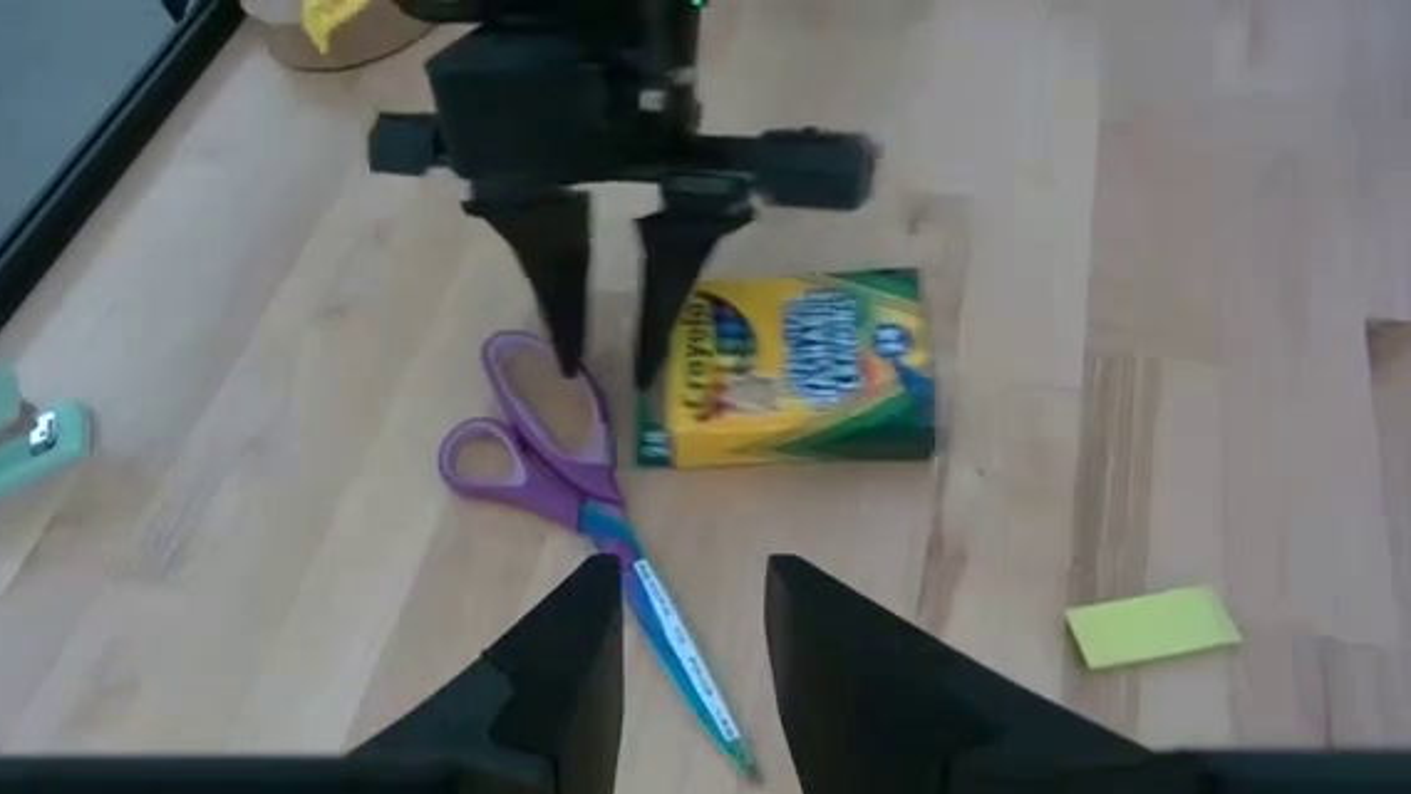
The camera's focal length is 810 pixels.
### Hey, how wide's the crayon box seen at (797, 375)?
100 mm.

